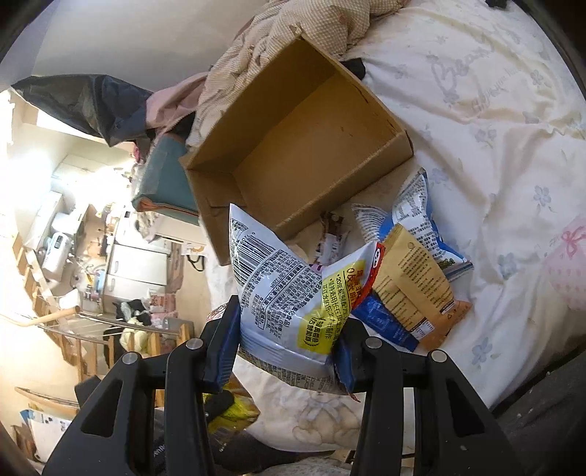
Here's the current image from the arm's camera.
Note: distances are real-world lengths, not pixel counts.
The distance from the point at 278,61 to the point at 140,262 is 2.804 m.
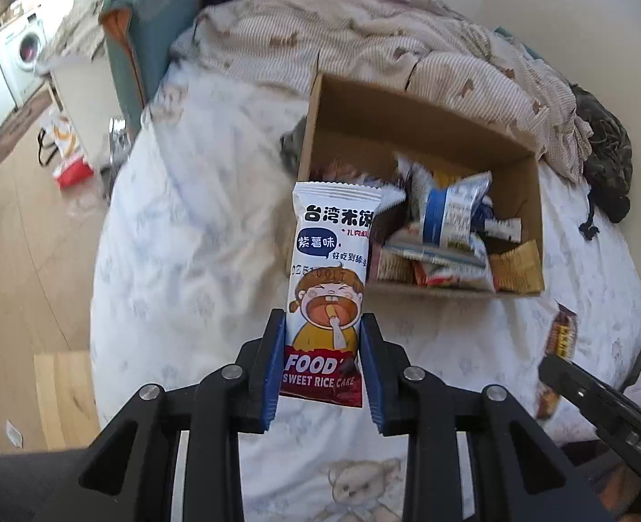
The distance from the open cardboard box at 411,123 to the white sweet rice cake packet at 331,268 is 0.237 m.
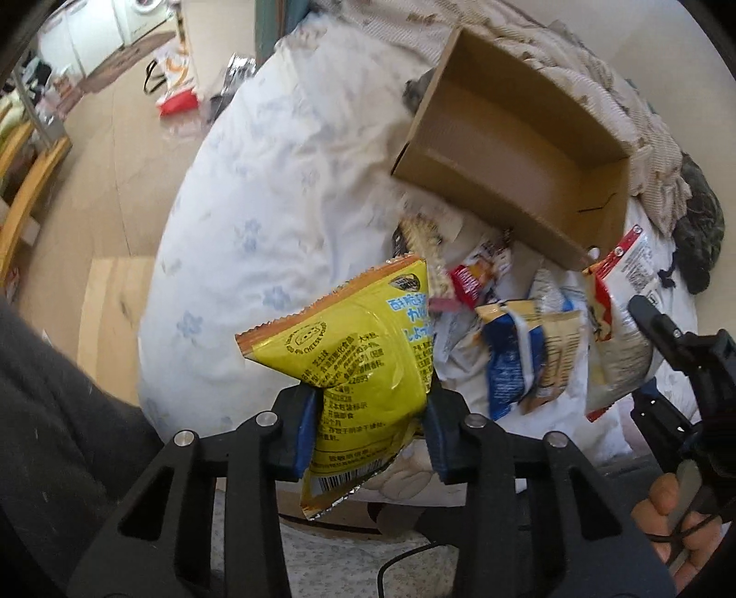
The distance from the point at 474,100 to the point at 232,405 is 0.448 m.
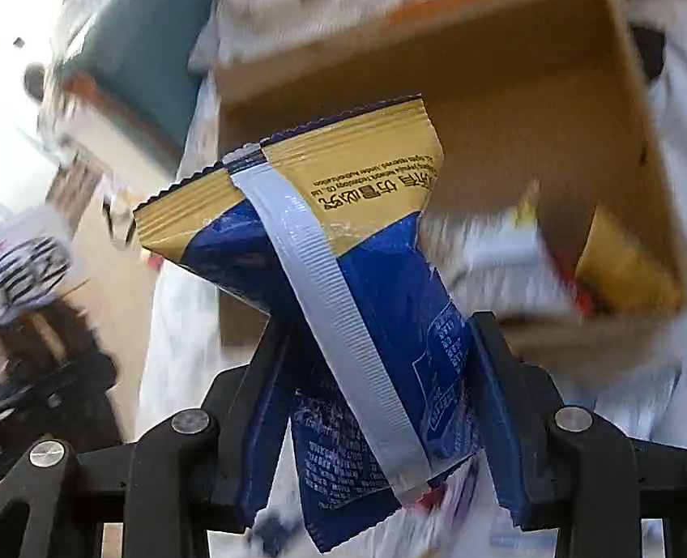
The distance from the white packet at 13,265 to the box at 523,83 is 0.339 m.
